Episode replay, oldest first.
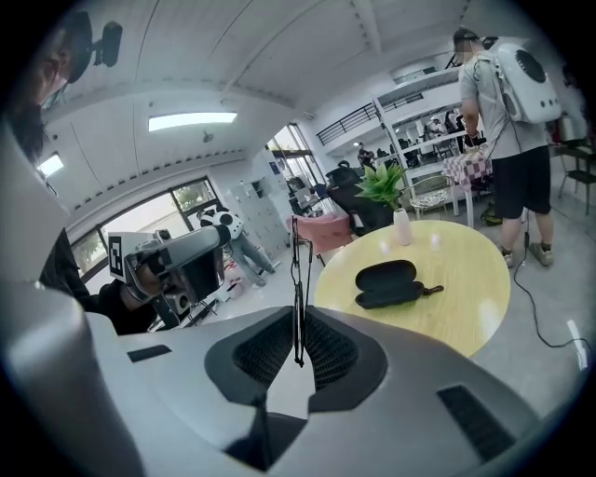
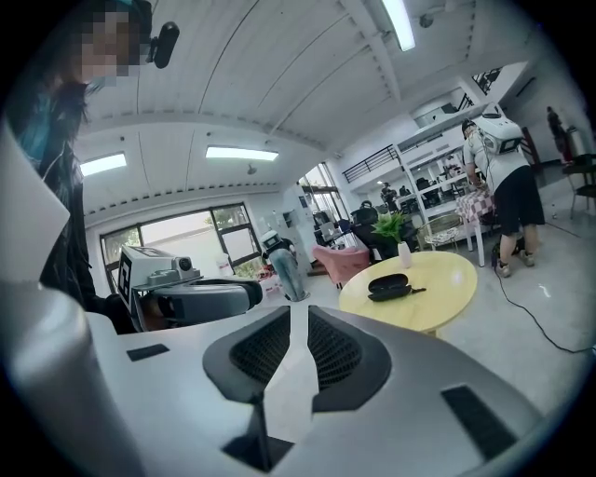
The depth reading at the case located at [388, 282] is 0.52 m.
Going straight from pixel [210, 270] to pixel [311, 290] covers 2.26 m.
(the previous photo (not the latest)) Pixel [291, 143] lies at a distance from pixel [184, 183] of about 4.95 m.
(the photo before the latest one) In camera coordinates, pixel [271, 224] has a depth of 3.42 m.
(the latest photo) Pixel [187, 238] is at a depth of 2.68 m.
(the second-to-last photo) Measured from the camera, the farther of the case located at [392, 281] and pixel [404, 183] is pixel [404, 183].
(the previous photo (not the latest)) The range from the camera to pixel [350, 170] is 1.16 m.
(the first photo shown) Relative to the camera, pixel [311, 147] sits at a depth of 6.47 m.
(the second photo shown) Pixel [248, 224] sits 3.72 m from the camera.
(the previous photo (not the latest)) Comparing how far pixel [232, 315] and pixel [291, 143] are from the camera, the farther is pixel [291, 143].
